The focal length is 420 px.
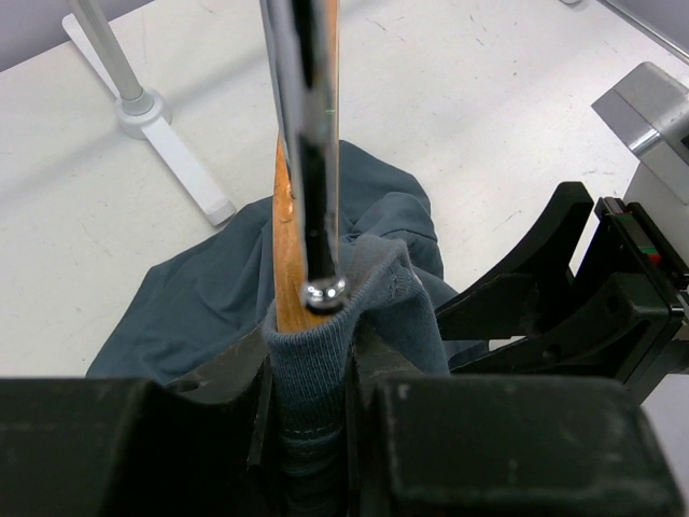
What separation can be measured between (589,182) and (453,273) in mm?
202

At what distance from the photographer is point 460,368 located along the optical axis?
0.218 metres

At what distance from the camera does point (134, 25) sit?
0.573m

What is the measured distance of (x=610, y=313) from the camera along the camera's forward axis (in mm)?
161

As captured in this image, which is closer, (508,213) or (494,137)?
(508,213)

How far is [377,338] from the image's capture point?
10.5 centimetres

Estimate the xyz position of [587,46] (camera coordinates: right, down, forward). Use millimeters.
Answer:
(337, -289, 561)

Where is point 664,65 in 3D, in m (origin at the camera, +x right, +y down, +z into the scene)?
(0.431, -0.259, 0.549)

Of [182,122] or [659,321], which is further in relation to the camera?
[182,122]

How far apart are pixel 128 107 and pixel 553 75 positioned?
526mm

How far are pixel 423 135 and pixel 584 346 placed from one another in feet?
1.265

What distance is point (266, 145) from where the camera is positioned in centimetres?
50.1

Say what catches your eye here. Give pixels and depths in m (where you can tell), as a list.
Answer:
- t-shirt (205, 291): 0.422 m
- hanger (284, 231)

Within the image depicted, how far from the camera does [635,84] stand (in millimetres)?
157

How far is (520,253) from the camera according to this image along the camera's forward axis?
22.5 centimetres

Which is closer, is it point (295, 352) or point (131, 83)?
point (295, 352)

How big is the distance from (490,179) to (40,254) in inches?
19.85

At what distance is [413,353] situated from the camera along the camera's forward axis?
152 mm
